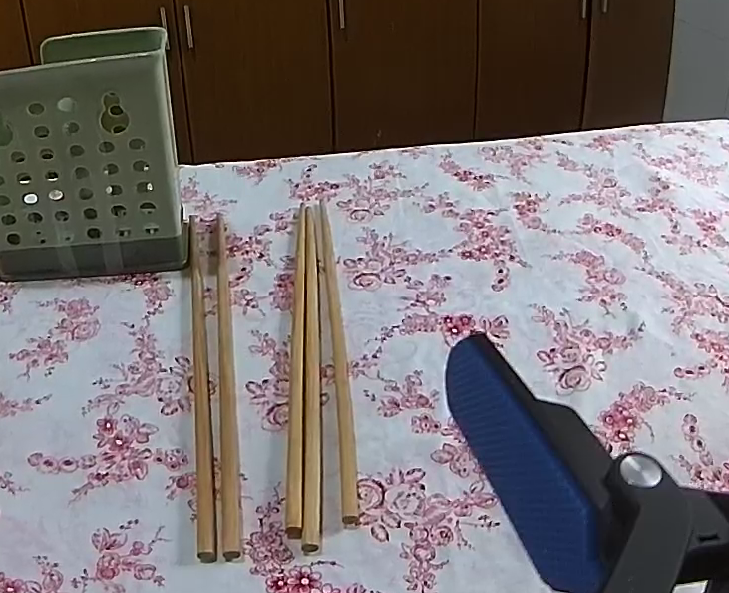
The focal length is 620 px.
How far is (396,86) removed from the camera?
5.216 feet

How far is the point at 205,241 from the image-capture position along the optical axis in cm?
41.4

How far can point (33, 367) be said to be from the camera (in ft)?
0.979

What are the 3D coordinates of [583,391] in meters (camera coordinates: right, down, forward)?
(0.117, 0.053, 0.307)

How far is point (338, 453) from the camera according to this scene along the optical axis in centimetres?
27.6

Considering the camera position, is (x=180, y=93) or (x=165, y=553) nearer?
(x=165, y=553)

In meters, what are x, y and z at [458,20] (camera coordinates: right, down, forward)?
(0.282, -0.713, 1.520)

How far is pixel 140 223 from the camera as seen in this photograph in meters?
0.361

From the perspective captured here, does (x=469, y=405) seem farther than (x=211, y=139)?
No

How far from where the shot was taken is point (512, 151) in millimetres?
548

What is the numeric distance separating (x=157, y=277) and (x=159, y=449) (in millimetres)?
144

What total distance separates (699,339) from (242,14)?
1.347 m

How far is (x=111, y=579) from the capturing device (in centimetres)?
21.1

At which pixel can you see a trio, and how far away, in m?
(318, 373), 0.313 m

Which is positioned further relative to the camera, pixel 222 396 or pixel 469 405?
pixel 222 396

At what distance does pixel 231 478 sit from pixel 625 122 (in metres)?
1.959

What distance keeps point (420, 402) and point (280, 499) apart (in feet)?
0.283

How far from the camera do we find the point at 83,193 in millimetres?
339

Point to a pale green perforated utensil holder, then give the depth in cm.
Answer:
(67,174), 32.6 cm

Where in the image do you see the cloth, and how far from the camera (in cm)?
(647, 323), 35.0 cm
